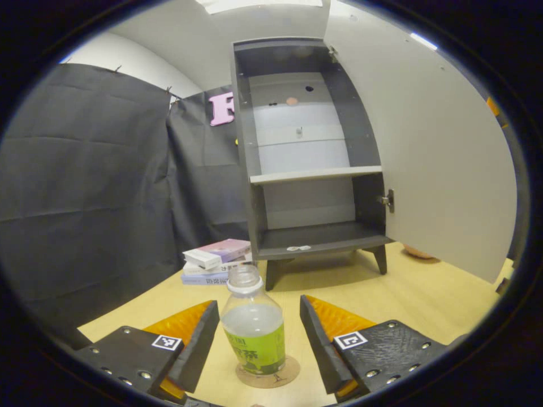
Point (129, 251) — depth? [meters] Close to 0.724 meters.
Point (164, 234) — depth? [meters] Close to 0.997 meters.
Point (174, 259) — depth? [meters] Close to 1.018 meters.
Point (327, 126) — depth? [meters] Close to 0.702 meters.
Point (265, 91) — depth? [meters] Close to 0.699 meters.
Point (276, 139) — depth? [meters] Close to 0.718 meters.
